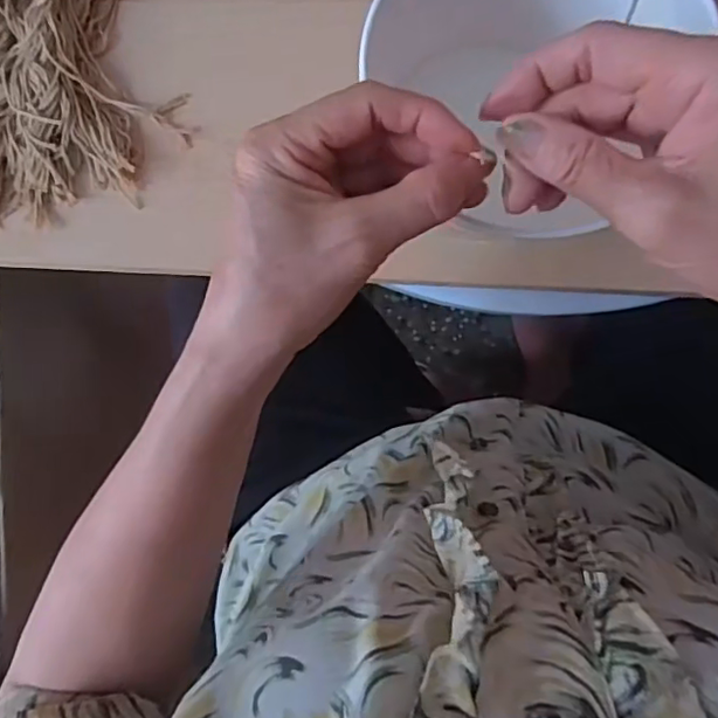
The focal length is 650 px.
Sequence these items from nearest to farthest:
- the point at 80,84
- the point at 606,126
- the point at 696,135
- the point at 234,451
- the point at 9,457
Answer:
1. the point at 696,135
2. the point at 606,126
3. the point at 234,451
4. the point at 80,84
5. the point at 9,457

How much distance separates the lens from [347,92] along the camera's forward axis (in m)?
0.242

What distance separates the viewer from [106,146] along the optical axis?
0.415m

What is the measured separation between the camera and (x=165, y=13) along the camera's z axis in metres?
0.452

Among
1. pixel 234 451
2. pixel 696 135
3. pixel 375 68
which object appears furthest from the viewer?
pixel 375 68

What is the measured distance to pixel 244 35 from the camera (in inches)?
19.64

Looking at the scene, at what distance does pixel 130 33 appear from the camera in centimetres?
43.5

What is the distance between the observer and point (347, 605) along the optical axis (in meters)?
0.288

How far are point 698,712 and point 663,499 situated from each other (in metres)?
0.233

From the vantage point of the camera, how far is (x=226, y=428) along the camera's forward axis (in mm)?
277

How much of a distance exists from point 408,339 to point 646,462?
0.636 metres

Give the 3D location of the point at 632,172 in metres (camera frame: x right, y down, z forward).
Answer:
(0.092, -0.066, 0.234)

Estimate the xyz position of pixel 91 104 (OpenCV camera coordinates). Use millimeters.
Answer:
(-187, -179, 417)

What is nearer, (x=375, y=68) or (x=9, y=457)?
(x=375, y=68)

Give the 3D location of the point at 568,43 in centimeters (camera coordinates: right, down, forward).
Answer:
(7.5, -11.6, 23.7)

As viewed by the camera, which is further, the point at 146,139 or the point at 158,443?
the point at 146,139

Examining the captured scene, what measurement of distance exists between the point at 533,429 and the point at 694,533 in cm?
10.6

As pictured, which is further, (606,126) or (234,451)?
(234,451)

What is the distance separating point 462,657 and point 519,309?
0.248m

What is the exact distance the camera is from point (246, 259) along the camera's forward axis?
24.3cm

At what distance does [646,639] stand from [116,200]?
378 millimetres

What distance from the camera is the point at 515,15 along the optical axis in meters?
0.346

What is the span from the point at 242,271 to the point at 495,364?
900 millimetres
